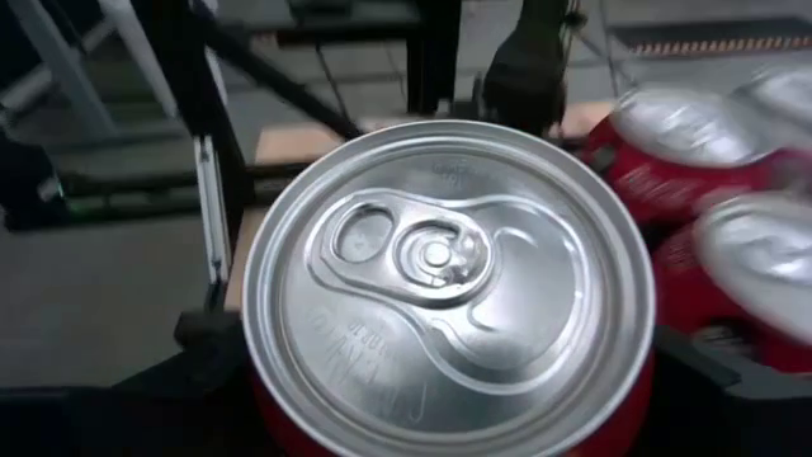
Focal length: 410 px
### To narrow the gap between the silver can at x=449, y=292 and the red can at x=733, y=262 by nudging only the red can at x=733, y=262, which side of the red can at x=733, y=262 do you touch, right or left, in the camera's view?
Right

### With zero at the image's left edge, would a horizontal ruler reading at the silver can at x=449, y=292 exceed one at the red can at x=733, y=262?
No

